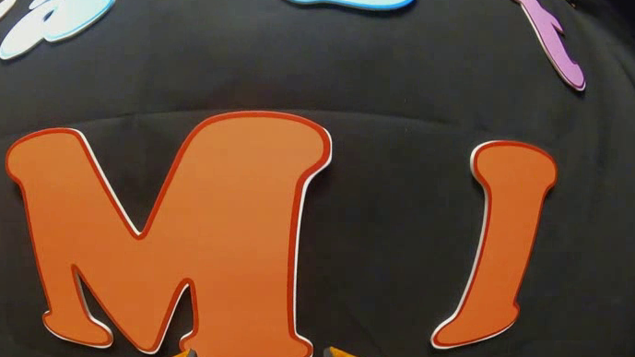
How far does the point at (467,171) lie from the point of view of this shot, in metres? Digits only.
0.28
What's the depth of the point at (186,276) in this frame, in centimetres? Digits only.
23
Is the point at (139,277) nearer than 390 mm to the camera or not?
Yes.
